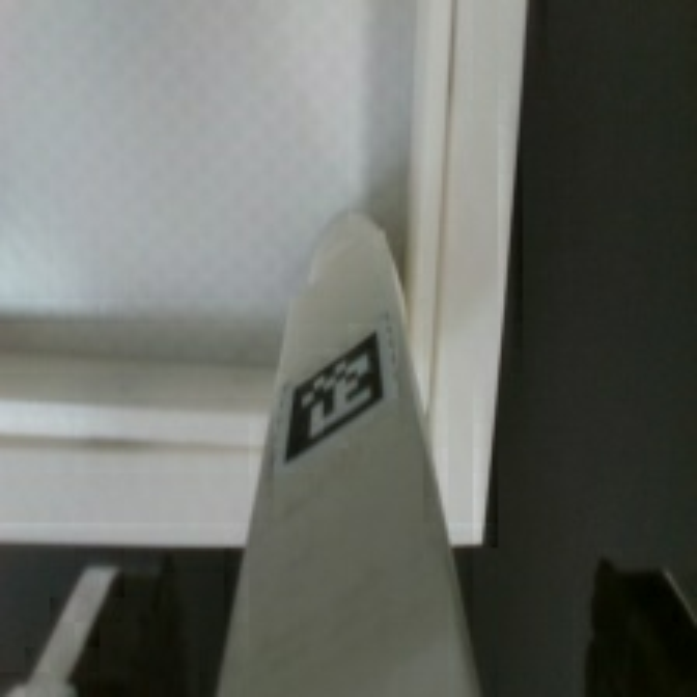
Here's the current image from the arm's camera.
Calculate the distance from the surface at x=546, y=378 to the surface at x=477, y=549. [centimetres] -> 5.1 cm
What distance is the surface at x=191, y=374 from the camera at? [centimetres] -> 18.5 cm
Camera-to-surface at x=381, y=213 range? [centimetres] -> 18.4 cm
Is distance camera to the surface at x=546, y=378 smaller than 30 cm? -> yes
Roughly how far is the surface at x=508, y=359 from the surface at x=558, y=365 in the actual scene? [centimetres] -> 2.1 cm
